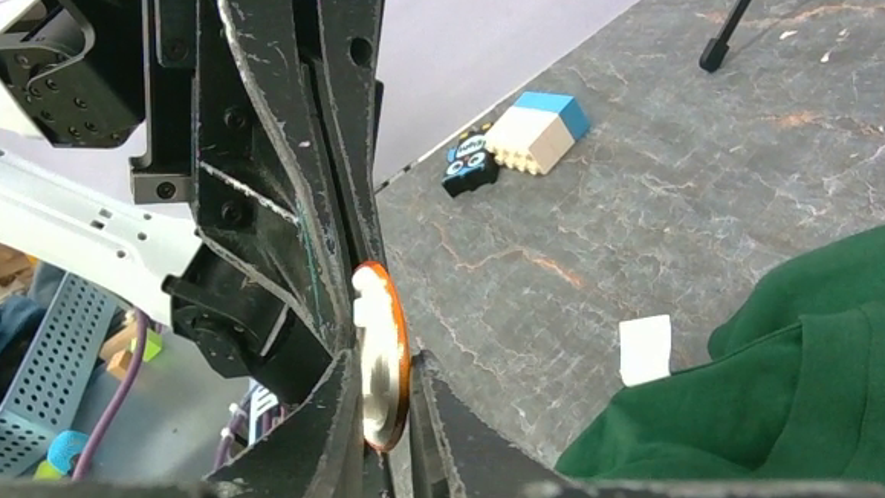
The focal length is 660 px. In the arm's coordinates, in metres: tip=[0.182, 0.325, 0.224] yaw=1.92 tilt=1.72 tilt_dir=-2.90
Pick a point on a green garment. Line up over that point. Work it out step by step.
Green garment: at (872, 378)
Going straight down, the gripper lands: below the picture
Gap right in the picture ≈ 0.107 m
Gap up in the picture ≈ 0.066 m
Picture right, in the arm's axes = (cos(yaw), sin(yaw)) = (cos(1.92), sin(1.92)) = (-0.342, 0.940)
Picture up, in the arm's axes = (-sin(yaw), cos(yaw)) = (-0.940, -0.342)
Move = gap right · picture right + gap up · picture up = 0.107 · (-0.342, 0.940) + 0.066 · (-0.940, -0.342) = (-0.099, 0.078) m
Target = tip + move = (0.182, 0.325) + (-0.099, 0.078) = (0.083, 0.403) m
Distance to move = √((-0.099)² + 0.078²) = 0.126 m
Lined up before moving (within 0.02 m)? 0.126 ≥ 0.02, so no
